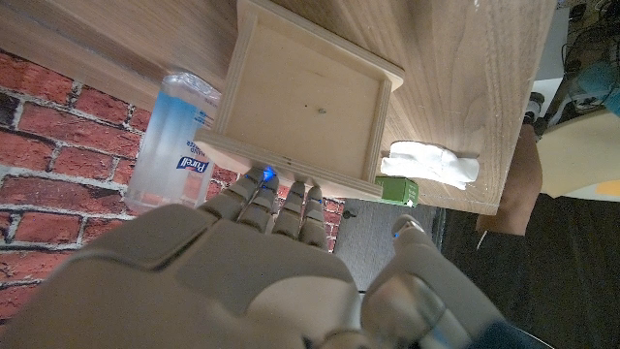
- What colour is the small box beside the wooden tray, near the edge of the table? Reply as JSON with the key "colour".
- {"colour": "green"}
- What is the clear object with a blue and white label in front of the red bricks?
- It is a Purell bottle.
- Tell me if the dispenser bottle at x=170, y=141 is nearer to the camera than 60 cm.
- yes
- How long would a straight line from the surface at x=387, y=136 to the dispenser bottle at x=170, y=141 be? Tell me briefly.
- Around 30.8 cm.
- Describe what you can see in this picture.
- A grey robot hand reaches towards a shallow wooden tray on a wood-grain table. A clear Purell bottle, a folded white cloth or tissue and a small green box are near the tray. Red brick-patterned wall shows on the left, and a person's arm is at the table's edge on the right.
